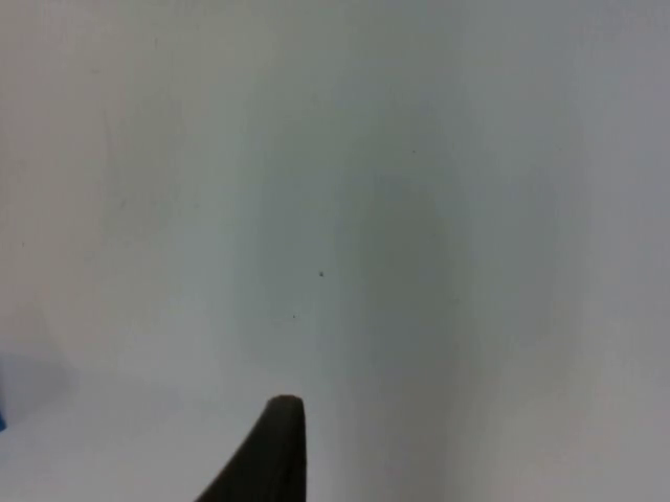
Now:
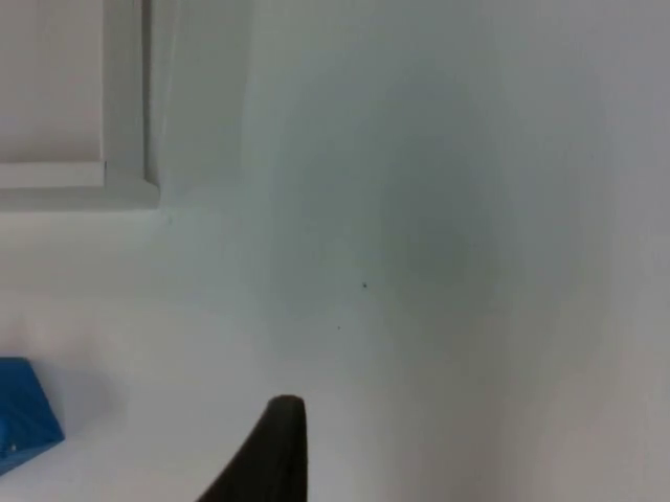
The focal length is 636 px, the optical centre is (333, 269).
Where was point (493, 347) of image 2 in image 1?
[455, 342]
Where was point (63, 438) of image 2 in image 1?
[4, 427]
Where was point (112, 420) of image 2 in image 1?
[59, 408]
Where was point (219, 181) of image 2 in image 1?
[180, 163]
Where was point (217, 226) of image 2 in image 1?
[176, 209]
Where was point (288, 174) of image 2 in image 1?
[252, 158]
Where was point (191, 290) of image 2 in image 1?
[146, 274]
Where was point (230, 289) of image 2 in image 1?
[189, 275]
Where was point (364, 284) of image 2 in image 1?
[328, 275]
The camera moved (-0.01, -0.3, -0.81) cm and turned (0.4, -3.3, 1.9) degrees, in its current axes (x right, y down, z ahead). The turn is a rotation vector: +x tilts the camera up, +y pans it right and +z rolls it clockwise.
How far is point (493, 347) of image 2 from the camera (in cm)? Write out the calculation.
Match in image 1: (455, 342)
Lens distortion: small
Without the rotation = (455, 342) rotated by (-0.4, 3.3, -1.9) degrees = (496, 343)
Parallax in y = 343 - 347 = -4 px, too small to triangulate
Depth ~ 33.8 cm
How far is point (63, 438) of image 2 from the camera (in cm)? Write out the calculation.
Match in image 1: (4, 427)
Lens distortion: small
Without the rotation = (4, 427) rotated by (-0.4, 3.3, -1.9) degrees = (54, 437)
Parallax in x = 54 - 63 = -9 px, too small to triangulate
Depth ~ 33.7 cm
